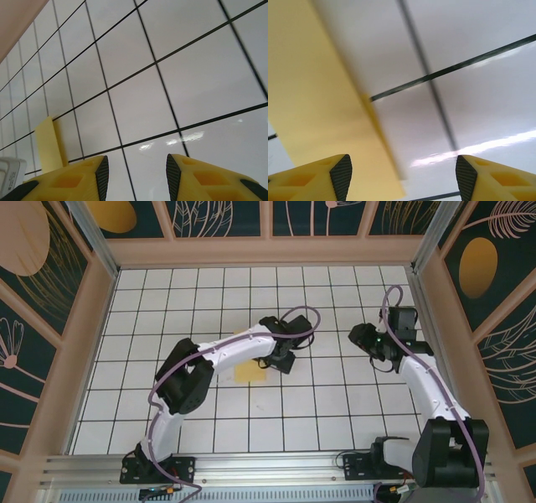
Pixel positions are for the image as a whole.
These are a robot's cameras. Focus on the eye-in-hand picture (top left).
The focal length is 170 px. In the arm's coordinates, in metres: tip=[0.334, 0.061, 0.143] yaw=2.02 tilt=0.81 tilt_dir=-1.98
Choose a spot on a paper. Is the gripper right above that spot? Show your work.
Paper: pixel (48, 144)
Spot straight below the gripper: (198, 140)
Gap right in the image: about -0.340 m
Gap up in the image: about -0.027 m
Image right, in the arm's axes = (cos(yaw), sin(yaw)) = (cos(2.02), sin(2.02)) = (-0.434, 0.901)
Image up, in the arm's axes = (-sin(yaw), cos(yaw)) = (-0.901, -0.434)
Move = gap right * image right + gap up * image up = -0.340 * (-0.434, 0.901) + (-0.027) * (-0.901, -0.434) = (0.172, -0.295) m
New position = tip + move = (0.334, 0.061) + (0.172, -0.295) = (0.506, -0.234) m
Length of the move = sqrt(0.172^2 + (-0.295)^2) = 0.341 m
Lined up (within 0.02 m)? 0.341 >= 0.02, so no
